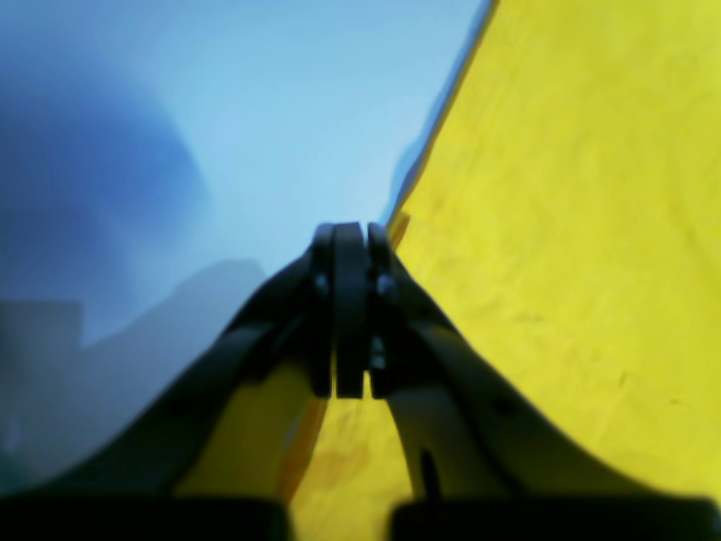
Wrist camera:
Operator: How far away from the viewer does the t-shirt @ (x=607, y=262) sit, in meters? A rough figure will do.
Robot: 0.20 meters
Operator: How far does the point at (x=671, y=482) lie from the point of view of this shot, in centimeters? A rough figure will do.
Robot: 20 centimeters
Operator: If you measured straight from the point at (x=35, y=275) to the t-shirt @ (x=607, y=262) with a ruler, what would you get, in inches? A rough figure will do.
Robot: 10 inches
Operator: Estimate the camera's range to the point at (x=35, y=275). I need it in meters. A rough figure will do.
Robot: 0.16 meters
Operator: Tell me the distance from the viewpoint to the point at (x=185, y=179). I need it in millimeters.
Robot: 166 millimeters
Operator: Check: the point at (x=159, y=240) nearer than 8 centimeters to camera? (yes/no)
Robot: no
